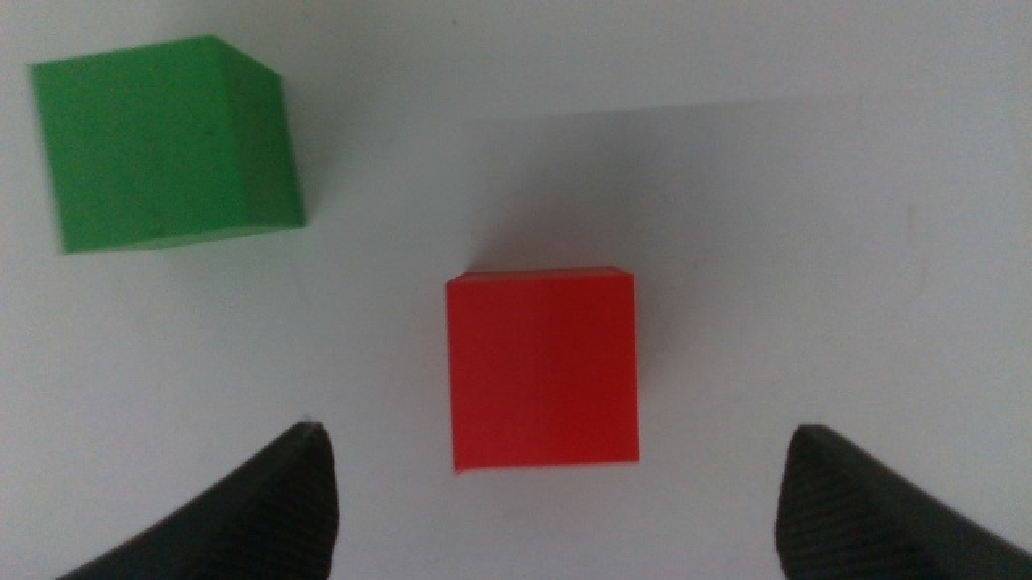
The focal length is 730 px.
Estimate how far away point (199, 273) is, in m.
0.239
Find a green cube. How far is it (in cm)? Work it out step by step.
Position in the image: (163, 118)
Endpoints: (151, 45), (183, 244)
Apparent size = sqrt((183 - 151)^2 + (244 - 45)^2) = 202 px
Physical size: about 5.1 cm
Distance = focal length * physical size / apparent size = 730 * 5.1 / 202 = 18.4 cm
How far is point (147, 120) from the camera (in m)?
0.190
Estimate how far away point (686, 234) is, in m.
0.236
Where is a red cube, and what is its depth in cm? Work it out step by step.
Position in the image: (542, 364)
Endpoints: (539, 272), (546, 465)
Apparent size = sqrt((546 - 539)^2 + (465 - 272)^2) = 193 px
Physical size: about 5.0 cm
Distance = focal length * physical size / apparent size = 730 * 5.0 / 193 = 18.9 cm
